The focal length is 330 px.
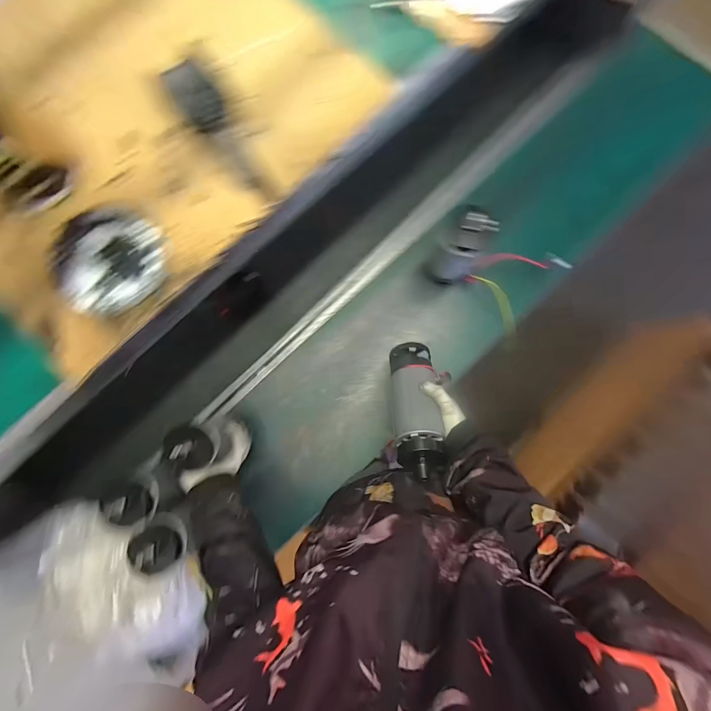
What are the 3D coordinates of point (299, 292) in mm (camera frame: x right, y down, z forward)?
(-138, -156, 814)

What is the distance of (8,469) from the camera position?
0.405 meters

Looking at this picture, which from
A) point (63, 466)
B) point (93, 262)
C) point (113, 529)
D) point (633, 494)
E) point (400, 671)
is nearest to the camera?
point (400, 671)

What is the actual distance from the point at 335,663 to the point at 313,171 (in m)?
0.463

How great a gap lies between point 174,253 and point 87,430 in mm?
663

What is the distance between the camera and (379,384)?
76.6 centimetres

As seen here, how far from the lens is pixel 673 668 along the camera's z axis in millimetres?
152

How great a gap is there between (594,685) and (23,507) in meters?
1.001

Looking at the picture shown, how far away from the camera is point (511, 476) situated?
47.3 centimetres

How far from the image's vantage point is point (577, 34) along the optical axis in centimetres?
88.2

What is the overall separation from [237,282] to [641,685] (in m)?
0.747

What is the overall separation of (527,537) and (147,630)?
687mm

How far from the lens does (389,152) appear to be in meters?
0.746

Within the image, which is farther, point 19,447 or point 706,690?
point 19,447

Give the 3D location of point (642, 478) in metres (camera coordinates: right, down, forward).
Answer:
(0.861, 0.368, 0.991)

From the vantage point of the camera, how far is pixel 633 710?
0.144 m

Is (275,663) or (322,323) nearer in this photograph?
(275,663)

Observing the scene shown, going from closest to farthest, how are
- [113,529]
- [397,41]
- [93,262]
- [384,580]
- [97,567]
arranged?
[384,580] → [93,262] → [397,41] → [113,529] → [97,567]

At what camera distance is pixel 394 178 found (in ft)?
2.526

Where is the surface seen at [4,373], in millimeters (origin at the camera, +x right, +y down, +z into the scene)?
(-433, 22, 407)

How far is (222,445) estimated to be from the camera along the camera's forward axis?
23.22 inches

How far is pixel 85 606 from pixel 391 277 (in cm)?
91.9

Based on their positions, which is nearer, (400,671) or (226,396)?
(400,671)
